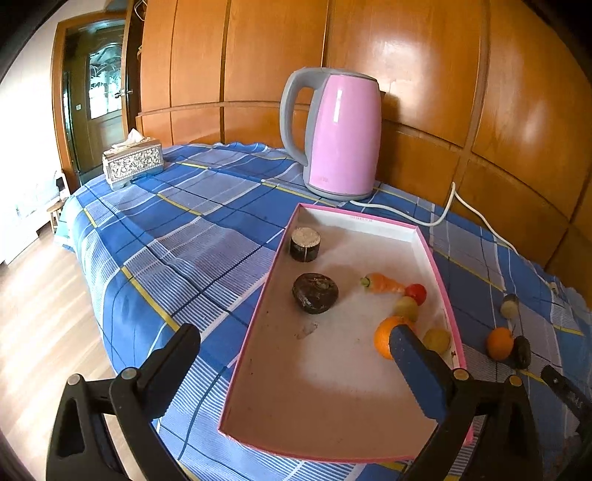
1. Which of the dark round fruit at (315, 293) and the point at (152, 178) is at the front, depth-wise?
The dark round fruit at (315, 293)
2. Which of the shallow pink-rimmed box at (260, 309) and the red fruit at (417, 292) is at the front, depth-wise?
The shallow pink-rimmed box
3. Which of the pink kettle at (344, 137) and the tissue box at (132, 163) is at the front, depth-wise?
The pink kettle
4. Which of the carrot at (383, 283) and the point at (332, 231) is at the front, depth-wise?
The carrot at (383, 283)
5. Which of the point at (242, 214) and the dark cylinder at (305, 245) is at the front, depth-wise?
The dark cylinder at (305, 245)
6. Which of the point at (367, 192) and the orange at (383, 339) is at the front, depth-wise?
The orange at (383, 339)
